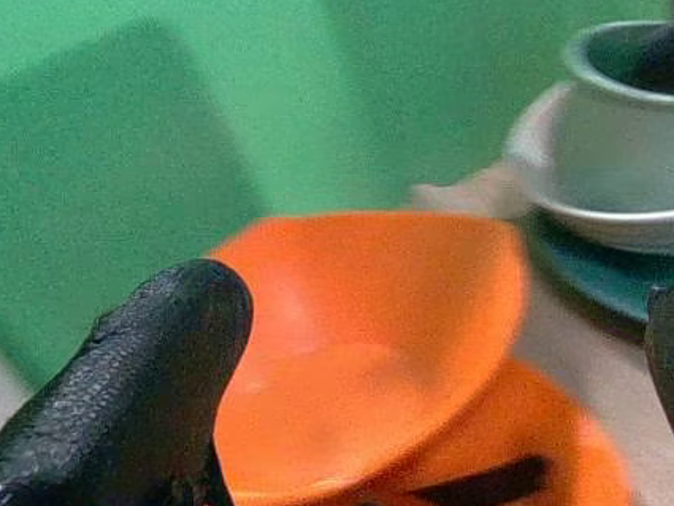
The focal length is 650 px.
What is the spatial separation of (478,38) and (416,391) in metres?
0.239

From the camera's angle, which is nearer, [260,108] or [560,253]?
[560,253]

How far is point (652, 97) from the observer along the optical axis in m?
0.240

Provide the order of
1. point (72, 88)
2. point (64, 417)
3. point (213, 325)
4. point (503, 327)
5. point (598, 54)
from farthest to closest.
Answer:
point (72, 88) → point (598, 54) → point (503, 327) → point (213, 325) → point (64, 417)

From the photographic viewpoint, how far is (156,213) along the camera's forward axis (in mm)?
387

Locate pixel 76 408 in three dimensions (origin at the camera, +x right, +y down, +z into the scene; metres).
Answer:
(-0.025, 0.015, 0.065)

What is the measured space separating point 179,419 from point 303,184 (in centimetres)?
33.8

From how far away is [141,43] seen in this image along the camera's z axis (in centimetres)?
35.0

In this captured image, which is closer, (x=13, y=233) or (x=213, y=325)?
(x=213, y=325)

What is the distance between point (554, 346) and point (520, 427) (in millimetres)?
54

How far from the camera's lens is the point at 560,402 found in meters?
0.247

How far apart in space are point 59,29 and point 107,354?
0.313m

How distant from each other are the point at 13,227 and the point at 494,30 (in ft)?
1.003

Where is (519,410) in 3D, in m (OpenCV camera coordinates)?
(0.073, 0.063, 0.256)

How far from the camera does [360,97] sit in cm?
39.9

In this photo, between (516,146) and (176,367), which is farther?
(516,146)

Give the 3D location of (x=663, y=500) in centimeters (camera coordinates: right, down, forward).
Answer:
(11.2, 8.5, 21.5)

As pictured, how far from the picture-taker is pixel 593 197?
0.915 ft

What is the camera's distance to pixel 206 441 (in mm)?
88

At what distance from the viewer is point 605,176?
273mm

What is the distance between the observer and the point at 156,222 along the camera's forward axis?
38.9 cm

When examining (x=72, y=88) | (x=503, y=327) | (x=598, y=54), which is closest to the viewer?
(x=503, y=327)

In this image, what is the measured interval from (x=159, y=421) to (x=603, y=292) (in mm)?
232
